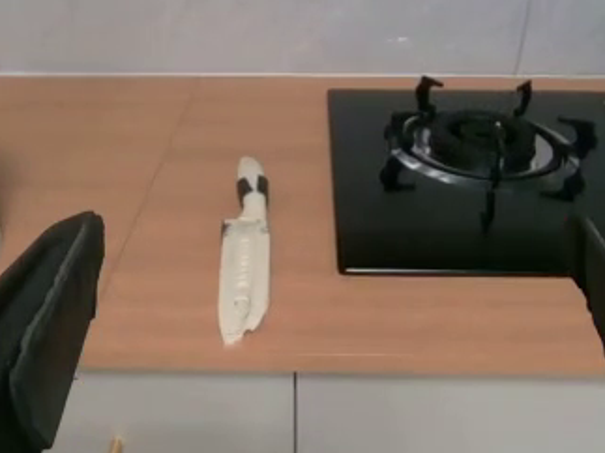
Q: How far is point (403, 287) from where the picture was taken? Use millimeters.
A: Roughly 503 mm.
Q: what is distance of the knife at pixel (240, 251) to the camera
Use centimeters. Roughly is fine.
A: 52 cm, roughly.
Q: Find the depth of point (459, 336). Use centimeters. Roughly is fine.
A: Depth: 47 cm.
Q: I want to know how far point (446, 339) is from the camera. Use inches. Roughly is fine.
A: About 18 in.
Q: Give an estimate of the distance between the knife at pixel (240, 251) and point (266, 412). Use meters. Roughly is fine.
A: approx 0.15 m
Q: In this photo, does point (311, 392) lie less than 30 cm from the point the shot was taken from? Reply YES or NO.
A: NO
